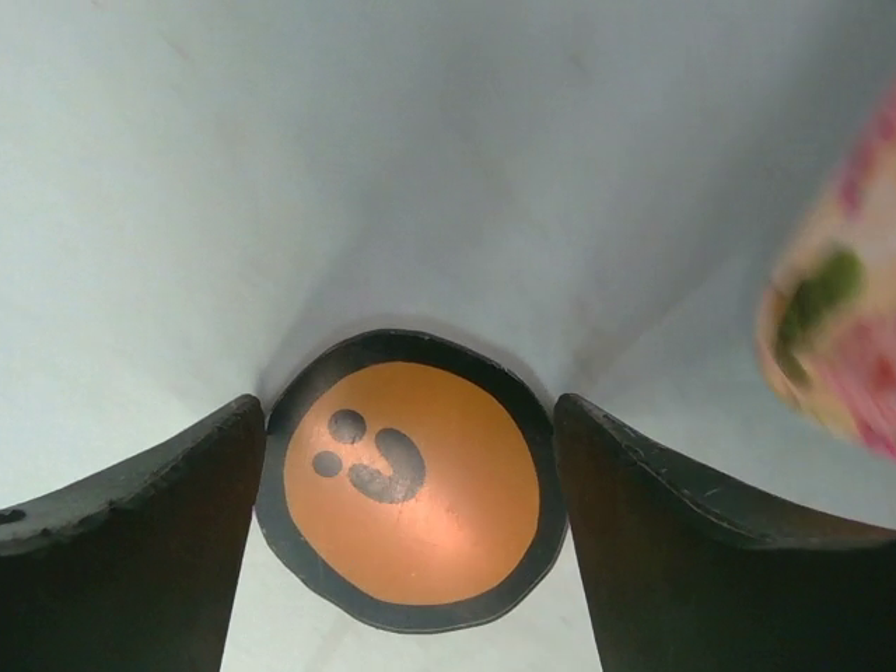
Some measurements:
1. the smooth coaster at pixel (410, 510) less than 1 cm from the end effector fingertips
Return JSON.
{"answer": false}
